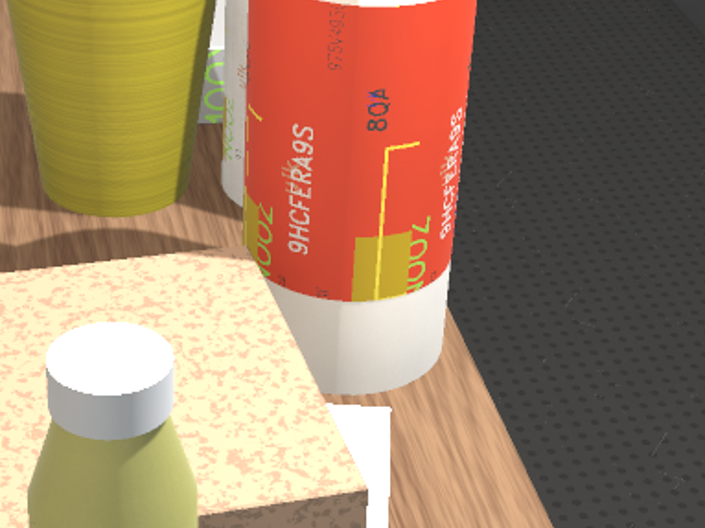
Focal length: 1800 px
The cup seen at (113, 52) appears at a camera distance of 69 centimeters.
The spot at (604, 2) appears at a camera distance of 278 centimeters.
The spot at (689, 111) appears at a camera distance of 247 centimeters.
